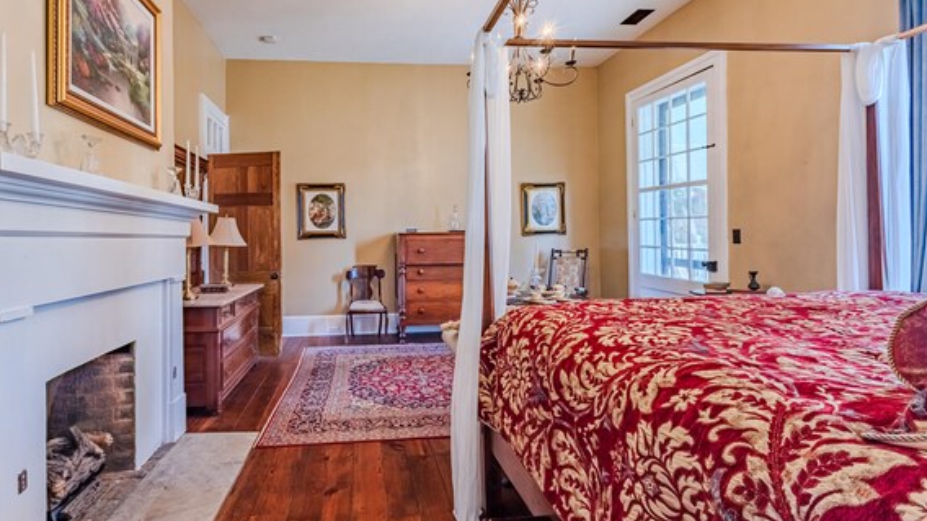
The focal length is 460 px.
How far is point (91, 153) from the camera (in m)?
1.916
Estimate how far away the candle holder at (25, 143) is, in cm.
149.7
